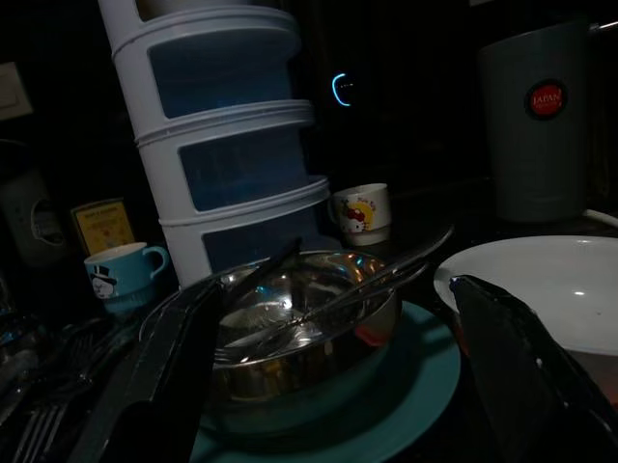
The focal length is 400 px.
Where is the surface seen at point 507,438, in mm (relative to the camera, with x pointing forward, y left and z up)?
(77, -39, -42)

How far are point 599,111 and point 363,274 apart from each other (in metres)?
0.489

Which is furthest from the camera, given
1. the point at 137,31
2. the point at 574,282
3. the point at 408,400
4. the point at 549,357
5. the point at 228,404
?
the point at 137,31

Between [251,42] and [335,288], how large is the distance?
0.330 meters

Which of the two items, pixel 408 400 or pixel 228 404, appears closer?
pixel 228 404

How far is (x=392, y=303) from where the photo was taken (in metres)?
0.226

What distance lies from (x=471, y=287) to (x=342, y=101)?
23.10 inches

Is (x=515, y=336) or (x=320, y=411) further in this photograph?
(x=320, y=411)

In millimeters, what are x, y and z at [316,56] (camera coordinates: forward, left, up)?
(623, -7, 276)

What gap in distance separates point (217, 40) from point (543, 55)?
38.6cm

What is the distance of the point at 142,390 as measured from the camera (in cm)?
6.5

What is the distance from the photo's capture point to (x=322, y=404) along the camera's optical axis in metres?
0.204

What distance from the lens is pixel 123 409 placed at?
62mm

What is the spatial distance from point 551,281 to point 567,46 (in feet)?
1.090

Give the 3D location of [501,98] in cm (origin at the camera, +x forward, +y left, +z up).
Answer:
(50.8, -24.7, 17.0)

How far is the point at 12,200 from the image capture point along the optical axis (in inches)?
19.93

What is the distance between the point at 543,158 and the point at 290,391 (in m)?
0.475

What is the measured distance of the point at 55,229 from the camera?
0.553 metres

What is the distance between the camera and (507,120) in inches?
20.11

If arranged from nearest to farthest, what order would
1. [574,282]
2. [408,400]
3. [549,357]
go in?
1. [549,357]
2. [408,400]
3. [574,282]

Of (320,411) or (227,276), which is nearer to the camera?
(320,411)

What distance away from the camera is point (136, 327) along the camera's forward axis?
462 mm

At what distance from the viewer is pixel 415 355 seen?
0.270 meters
